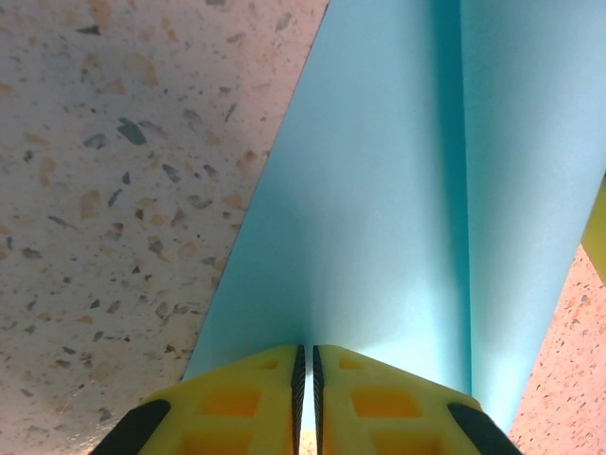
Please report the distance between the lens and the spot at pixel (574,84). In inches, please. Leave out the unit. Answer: 3.6
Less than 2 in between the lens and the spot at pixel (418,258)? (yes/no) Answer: No
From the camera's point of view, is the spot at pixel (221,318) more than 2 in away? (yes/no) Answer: Yes
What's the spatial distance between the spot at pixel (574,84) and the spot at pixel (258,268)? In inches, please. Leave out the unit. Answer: 3.6
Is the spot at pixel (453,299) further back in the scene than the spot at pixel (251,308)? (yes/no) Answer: Yes
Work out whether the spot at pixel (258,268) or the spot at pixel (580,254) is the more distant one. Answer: spot at pixel (580,254)
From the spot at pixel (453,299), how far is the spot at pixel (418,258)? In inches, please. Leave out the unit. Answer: 0.8
